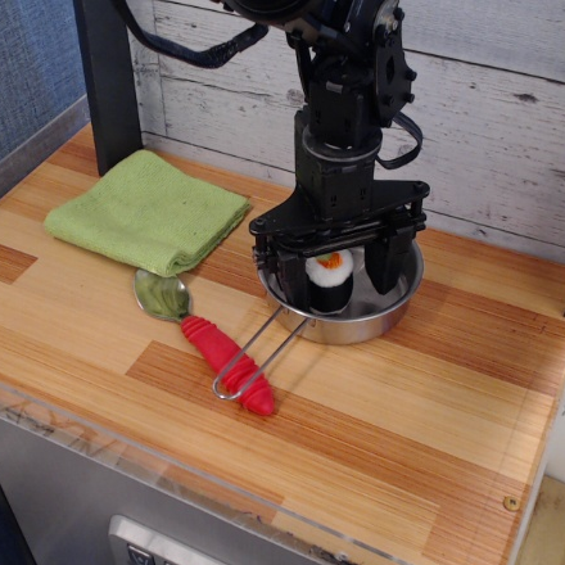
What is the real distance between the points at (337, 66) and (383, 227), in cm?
10.2
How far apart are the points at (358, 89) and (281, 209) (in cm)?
8.8
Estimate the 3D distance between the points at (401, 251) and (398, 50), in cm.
12.3
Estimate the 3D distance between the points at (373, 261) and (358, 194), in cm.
7.1
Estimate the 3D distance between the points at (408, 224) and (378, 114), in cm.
8.3
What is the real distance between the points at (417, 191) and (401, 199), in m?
0.012
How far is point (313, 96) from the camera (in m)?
0.372
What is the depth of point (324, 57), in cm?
38.6
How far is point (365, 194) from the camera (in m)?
0.409
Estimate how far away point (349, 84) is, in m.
0.362
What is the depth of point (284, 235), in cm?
42.7
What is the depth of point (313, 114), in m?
0.379
